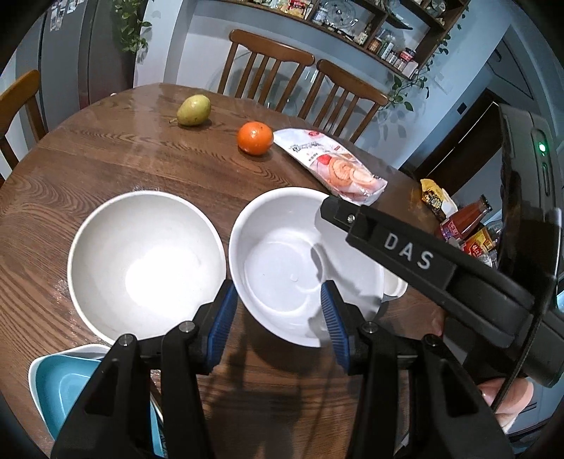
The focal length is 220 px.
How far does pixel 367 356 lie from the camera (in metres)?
0.066

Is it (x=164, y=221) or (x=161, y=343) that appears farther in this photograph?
(x=164, y=221)

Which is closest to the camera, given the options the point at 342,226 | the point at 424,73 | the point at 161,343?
the point at 161,343

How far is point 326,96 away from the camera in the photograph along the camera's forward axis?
1068 millimetres

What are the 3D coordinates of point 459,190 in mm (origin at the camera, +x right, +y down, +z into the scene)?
(2456, -565, 2211)

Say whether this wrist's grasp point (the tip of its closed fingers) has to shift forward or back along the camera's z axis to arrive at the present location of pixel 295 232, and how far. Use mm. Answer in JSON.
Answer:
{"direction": "forward", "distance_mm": 56}

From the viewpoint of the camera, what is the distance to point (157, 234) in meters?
0.191

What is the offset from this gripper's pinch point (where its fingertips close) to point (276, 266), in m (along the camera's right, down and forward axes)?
(-0.005, -0.007, 0.037)

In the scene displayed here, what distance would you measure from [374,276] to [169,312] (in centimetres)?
17.8

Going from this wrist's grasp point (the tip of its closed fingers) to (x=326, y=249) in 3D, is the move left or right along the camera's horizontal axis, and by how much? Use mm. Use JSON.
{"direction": "right", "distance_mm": 38}

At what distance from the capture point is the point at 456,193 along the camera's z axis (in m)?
2.256

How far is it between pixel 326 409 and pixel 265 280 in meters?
0.172

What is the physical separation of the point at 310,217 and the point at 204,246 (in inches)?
3.86

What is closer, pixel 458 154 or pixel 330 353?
pixel 330 353

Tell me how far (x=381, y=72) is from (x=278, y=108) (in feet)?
2.231

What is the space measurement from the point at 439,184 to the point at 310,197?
357.7 centimetres

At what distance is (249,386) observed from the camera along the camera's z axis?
0.167m

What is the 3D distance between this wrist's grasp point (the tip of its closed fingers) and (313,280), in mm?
47

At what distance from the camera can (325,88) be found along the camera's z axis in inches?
40.22

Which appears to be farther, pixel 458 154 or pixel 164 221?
pixel 458 154

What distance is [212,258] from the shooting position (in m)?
0.180

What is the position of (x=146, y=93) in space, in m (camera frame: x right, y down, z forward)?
(-0.319, -0.322, 0.355)

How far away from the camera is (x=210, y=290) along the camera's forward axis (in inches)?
6.56

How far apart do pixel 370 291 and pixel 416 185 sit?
0.648 metres

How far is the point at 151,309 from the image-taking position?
165 millimetres

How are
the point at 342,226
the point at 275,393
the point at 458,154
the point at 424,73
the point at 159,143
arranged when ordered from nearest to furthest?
1. the point at 342,226
2. the point at 275,393
3. the point at 159,143
4. the point at 424,73
5. the point at 458,154

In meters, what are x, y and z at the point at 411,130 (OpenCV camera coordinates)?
(0.909, -0.704, 1.205)
